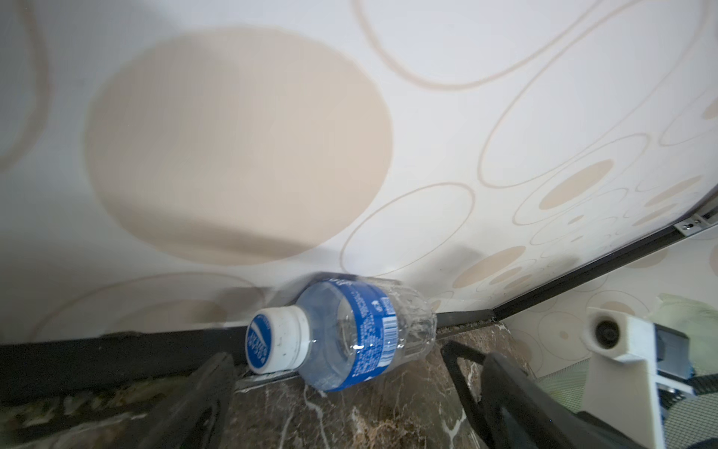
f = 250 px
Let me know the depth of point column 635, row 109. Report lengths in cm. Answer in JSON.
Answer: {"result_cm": 14.9}
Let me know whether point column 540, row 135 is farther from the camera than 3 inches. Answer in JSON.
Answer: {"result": true}
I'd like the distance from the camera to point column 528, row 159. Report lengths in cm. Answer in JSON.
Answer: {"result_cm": 15.5}
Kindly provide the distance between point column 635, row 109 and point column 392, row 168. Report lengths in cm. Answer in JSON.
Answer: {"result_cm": 15.8}
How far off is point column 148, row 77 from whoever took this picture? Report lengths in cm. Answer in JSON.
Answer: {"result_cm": 6.0}
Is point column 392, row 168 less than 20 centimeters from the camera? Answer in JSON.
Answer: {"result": true}
